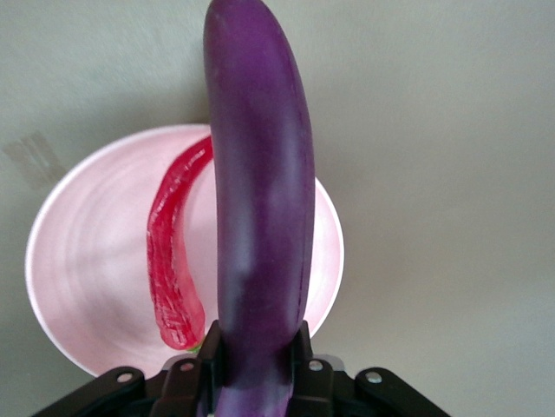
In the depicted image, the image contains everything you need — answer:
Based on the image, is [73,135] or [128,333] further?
[128,333]

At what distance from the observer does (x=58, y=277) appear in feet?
0.677

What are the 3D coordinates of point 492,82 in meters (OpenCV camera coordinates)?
(0.164, -0.101, 0.258)

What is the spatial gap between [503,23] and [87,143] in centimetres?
30.0

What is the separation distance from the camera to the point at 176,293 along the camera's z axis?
22.1cm

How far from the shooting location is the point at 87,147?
0.202m

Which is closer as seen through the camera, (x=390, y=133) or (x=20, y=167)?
(x=20, y=167)

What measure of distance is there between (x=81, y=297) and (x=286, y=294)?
162 mm

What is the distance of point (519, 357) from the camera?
38.6 centimetres

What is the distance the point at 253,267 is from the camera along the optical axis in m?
0.123

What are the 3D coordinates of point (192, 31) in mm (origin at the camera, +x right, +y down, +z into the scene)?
(-51, -106, 196)

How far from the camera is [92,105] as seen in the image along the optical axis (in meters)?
0.195

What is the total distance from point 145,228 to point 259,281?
128mm

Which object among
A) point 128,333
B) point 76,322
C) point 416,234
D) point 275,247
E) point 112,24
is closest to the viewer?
point 275,247

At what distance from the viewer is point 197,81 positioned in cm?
20.6

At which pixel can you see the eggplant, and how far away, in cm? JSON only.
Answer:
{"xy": [261, 174], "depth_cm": 11.6}

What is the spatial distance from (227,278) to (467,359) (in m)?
0.350

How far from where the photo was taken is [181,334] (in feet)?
0.739

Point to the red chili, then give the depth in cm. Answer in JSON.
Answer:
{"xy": [174, 261], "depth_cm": 22.0}

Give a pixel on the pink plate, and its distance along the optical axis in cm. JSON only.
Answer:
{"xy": [88, 261], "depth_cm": 21.4}
